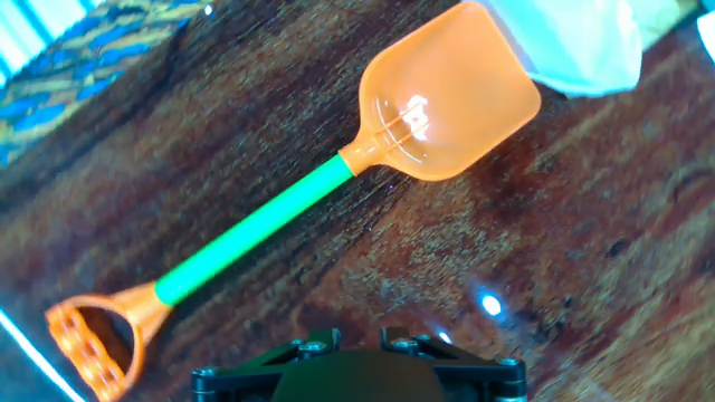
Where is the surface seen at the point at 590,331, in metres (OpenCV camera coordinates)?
(0.178, 0.096, 0.394)

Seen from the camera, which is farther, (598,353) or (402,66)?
(598,353)

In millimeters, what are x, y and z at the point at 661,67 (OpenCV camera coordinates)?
(230, -108, 387)

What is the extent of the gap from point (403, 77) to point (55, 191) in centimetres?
28.0

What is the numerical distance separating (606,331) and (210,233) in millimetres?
316

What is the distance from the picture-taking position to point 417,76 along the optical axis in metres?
0.364

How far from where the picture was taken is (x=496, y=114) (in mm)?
356

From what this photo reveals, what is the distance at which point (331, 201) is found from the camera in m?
0.391

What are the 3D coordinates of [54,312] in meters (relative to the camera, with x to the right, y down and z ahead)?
(-0.228, 0.077, 0.374)

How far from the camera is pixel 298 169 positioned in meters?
0.389

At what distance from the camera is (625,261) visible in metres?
0.392

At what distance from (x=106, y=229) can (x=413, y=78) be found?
261mm

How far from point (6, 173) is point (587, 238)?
0.452 m

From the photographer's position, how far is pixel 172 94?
38.9cm

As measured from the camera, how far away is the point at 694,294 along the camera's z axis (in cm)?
39.2

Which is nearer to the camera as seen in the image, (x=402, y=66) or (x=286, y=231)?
(x=402, y=66)

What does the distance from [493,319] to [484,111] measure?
0.527ft

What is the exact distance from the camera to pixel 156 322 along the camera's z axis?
37.9 cm

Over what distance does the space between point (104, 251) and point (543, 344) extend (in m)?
0.348

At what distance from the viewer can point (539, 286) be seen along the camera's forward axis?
0.393m
